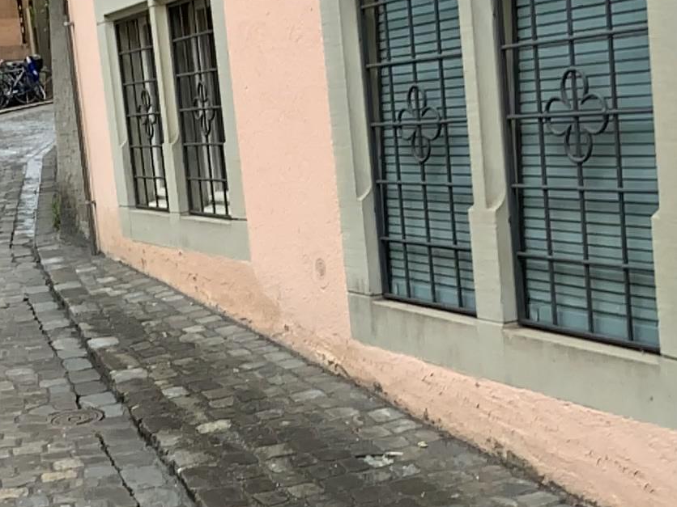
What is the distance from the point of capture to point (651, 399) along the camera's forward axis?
9.81ft

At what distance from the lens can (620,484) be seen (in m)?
3.12

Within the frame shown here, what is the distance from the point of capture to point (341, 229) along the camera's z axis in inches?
163

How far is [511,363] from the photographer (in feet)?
11.4

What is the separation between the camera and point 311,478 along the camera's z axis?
340 cm

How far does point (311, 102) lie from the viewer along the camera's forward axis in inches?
166

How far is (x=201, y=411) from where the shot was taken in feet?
13.0

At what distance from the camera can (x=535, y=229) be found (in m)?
3.36

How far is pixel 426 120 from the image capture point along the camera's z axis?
379cm
